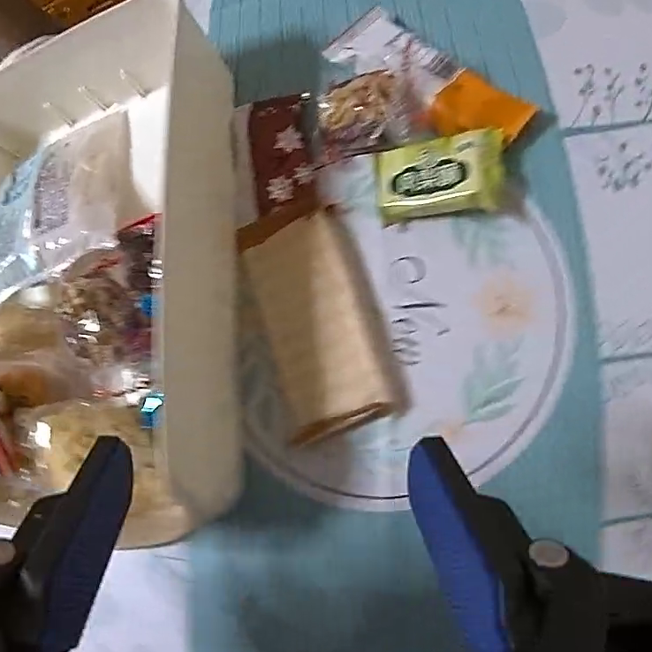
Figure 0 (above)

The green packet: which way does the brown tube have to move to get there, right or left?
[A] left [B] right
B

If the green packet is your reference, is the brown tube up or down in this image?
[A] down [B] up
A

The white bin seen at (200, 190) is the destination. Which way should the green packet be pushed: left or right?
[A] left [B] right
A

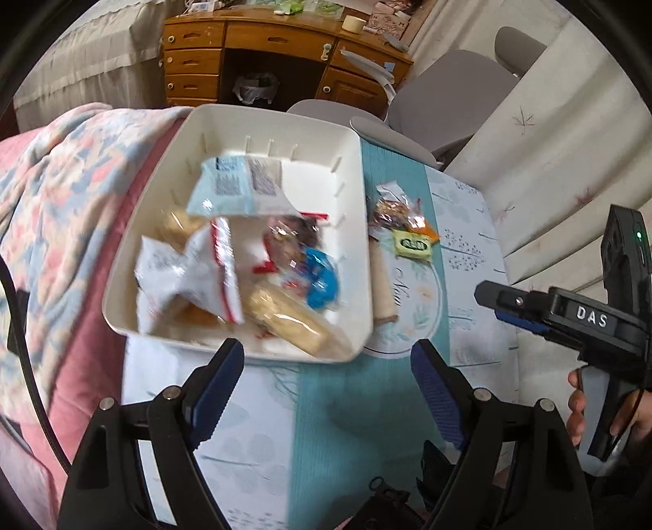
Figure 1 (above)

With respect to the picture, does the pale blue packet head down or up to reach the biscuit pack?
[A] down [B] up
A

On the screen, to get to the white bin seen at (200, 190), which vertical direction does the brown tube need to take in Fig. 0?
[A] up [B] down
A

